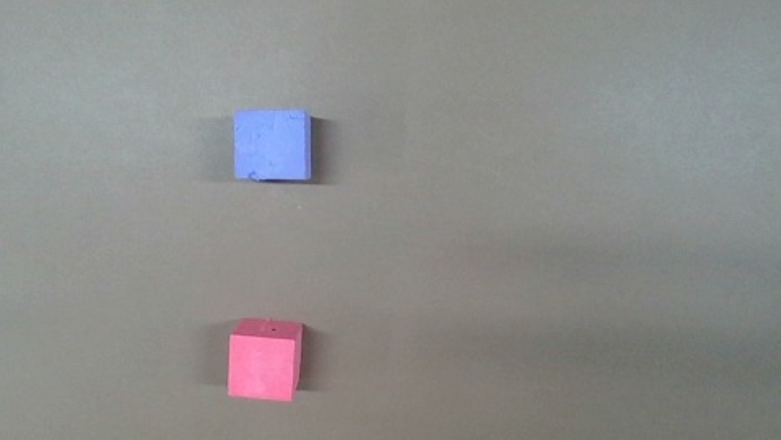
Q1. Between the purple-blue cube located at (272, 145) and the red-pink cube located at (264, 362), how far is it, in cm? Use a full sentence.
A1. The vector from the red-pink cube located at (264, 362) to the purple-blue cube located at (272, 145) has a length of 19.5 centimetres.

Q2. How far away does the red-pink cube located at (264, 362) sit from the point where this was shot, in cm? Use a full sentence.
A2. The range from the camera to the red-pink cube located at (264, 362) is 57.7 centimetres.

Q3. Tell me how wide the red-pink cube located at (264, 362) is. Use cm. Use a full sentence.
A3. A gripper closing on the red-pink cube located at (264, 362) needs an opening of about 6.7 centimetres.

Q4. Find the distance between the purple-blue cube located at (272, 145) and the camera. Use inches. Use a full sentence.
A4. In camera coordinates, the purple-blue cube located at (272, 145) has a depth of 21.4 inches.

